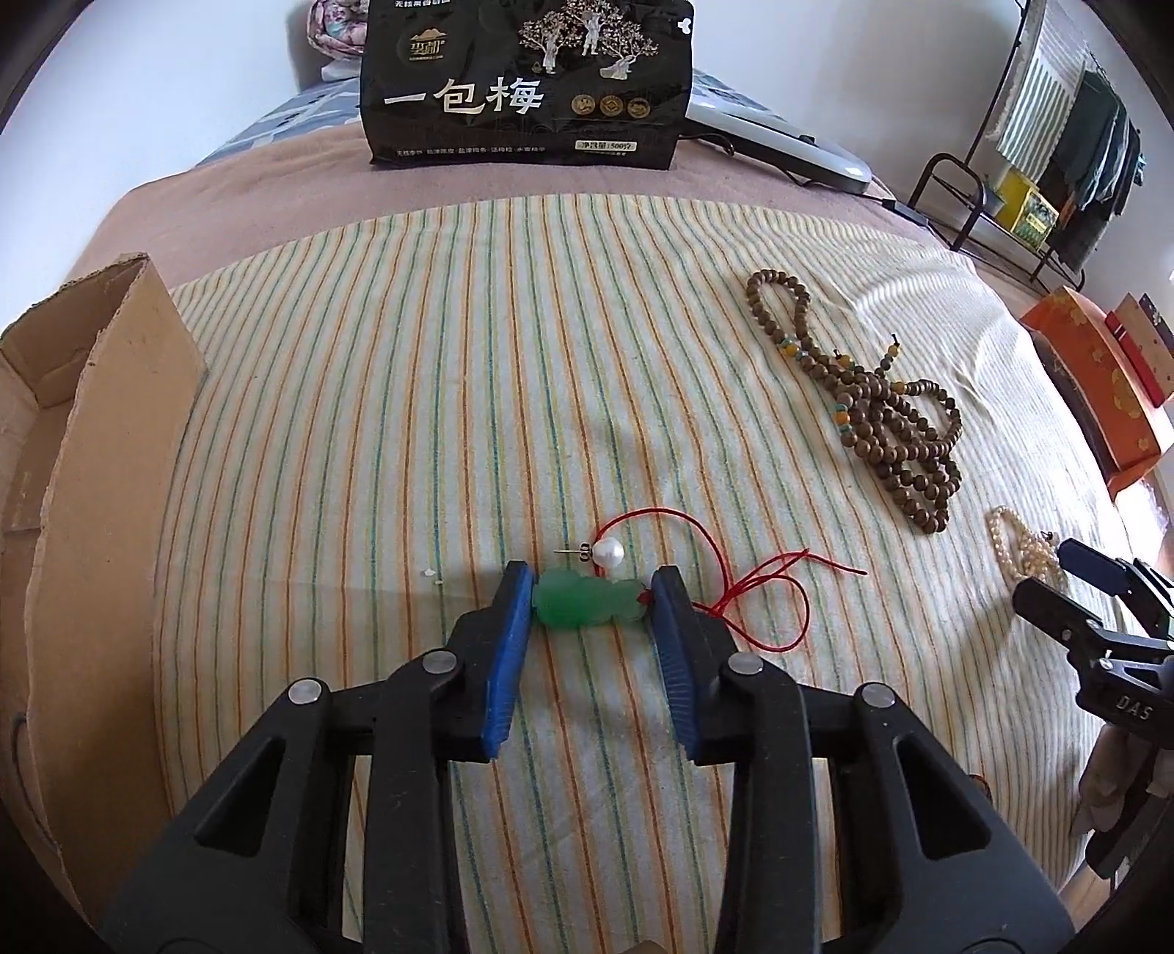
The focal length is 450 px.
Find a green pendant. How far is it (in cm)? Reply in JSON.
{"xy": [569, 601], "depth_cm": 11.1}
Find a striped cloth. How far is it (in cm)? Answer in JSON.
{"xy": [454, 389], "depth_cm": 15.0}
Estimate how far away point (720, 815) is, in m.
0.090
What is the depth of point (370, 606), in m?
0.109
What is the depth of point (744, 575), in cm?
12.7
